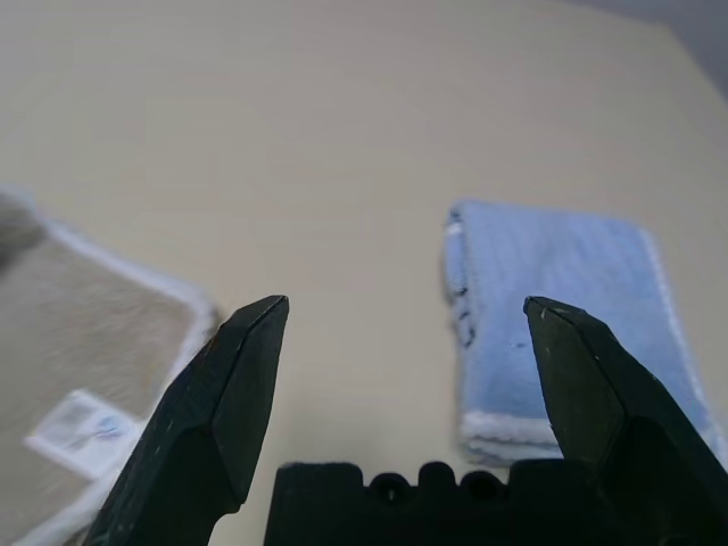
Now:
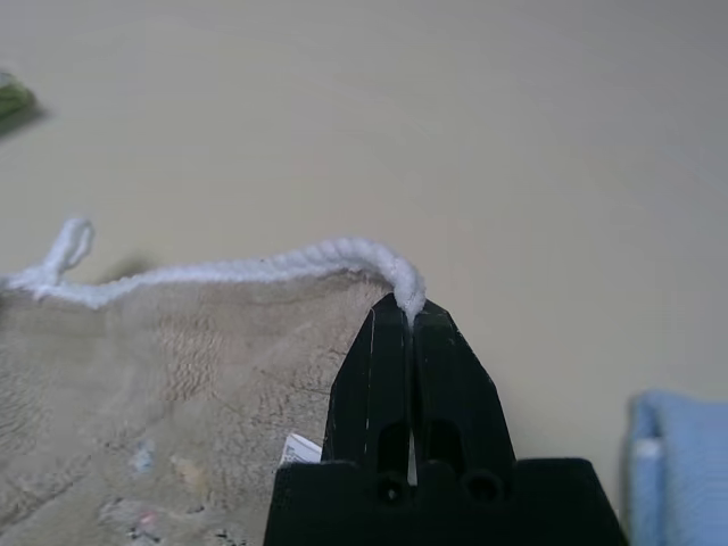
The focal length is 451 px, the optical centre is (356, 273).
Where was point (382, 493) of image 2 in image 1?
on the gripper
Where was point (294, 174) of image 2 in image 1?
[127, 77]
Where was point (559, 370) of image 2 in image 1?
[383, 194]
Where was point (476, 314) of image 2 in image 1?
[308, 164]
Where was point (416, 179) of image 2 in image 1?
[249, 80]
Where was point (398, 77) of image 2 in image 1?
[229, 16]
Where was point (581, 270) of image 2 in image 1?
[398, 134]
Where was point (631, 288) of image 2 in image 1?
[439, 144]
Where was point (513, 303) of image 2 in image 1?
[341, 155]
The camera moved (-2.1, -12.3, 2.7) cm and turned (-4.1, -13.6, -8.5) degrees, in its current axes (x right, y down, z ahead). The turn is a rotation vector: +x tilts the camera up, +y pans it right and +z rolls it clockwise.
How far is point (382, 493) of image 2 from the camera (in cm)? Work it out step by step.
In image 1: it moves with the camera, so can't triangulate
Depth by eye ≈ 6.6 cm
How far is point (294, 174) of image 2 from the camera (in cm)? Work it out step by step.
In image 1: (127, 77)
Lens distortion: small
Without the rotation = (127, 77) rotated by (4.1, 13.6, 8.5) degrees = (275, 32)
Parallax in y = 32 - 174 = -142 px
Pixels from centre = 32 - 273 = -241 px
Depth = (focal length × move down - pixels from centre × move ahead) / parallax = (451 × (-12.3) - (-241) × 2.7) / (-142) = (-5547.3 - (-650.7)) / (-142) = -4896.6 / (-142) = 34.5 cm
